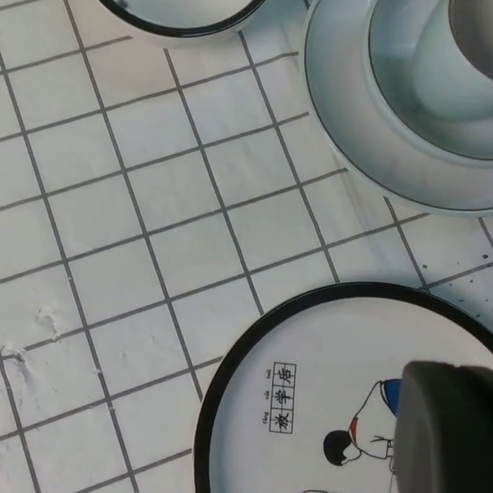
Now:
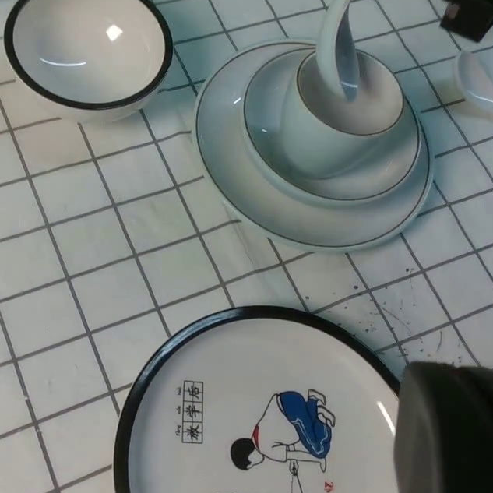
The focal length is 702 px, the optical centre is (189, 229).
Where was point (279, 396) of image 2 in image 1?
[383, 384]
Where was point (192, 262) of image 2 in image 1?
[290, 219]
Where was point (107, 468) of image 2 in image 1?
[186, 452]
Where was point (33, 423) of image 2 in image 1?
[105, 399]
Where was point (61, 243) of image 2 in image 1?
[139, 192]
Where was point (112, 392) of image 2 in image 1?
[193, 368]
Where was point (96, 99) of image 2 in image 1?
[187, 21]
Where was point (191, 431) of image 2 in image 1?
[280, 419]
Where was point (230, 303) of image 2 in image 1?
[332, 271]
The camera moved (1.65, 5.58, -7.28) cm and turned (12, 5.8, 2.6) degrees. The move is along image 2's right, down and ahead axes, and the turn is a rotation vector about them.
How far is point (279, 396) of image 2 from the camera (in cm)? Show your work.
Match in image 1: (383, 384)
Lens distortion: small
Corrected for the turn = (383, 384) rotated by (-12, -5.8, -2.6) degrees = (329, 534)
Shift in y = 534 - 396 = 138 px
Pixels from centre = 534 - 229 = 305 px
Depth = (focal length * move down - pixels from centre * move ahead) / shift = (702 * 5.58 - 305 * (-7.28)) / 138 = (3917.16 - (-2220.4)) / 138 = 6137.56 / 138 = 44.5 cm
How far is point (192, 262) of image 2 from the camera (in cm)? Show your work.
Match in image 1: (290, 219)
Lens distortion: small
Corrected for the turn = (290, 219) rotated by (-12, -5.8, -2.6) degrees = (222, 364)
Shift in y = 364 - 262 = 102 px
Pixels from centre = 364 - 229 = 135 px
Depth = (focal length * move down - pixels from centre * move ahead) / shift = (702 * 5.58 - 135 * (-7.28)) / 102 = (3917.16 - (-982.8)) / 102 = 4899.96 / 102 = 48.0 cm
